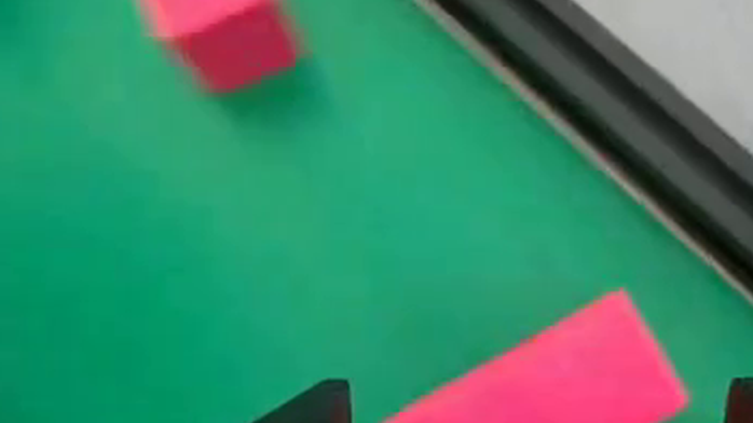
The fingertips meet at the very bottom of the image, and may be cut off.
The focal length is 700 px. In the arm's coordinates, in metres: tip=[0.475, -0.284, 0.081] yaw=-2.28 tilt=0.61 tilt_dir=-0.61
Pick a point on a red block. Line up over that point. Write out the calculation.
Red block: at (566, 398)
Spot straight below the gripper: (535, 420)
Error right in the picture ≈ 0.007 m
Error up in the picture ≈ 0.004 m
Picture right, in the arm's axes = (cos(yaw), sin(yaw)) = (cos(-2.28), sin(-2.28)) = (-0.651, -0.759)
Picture up, in the arm's axes = (-sin(yaw), cos(yaw)) = (0.759, -0.651)
Move = error right * picture right + error up * picture up = 0.007 * (-0.651, -0.759) + 0.004 * (0.759, -0.651) = (-0.002, -0.008) m
Target = tip + move = (0.475, -0.284) + (-0.002, -0.008) = (0.473, -0.292) m
Length of the move = sqrt((-0.002)^2 + (-0.008)^2) = 0.008 m
Lined up already (within 0.02 m)? 0.008 < 0.02, so yes
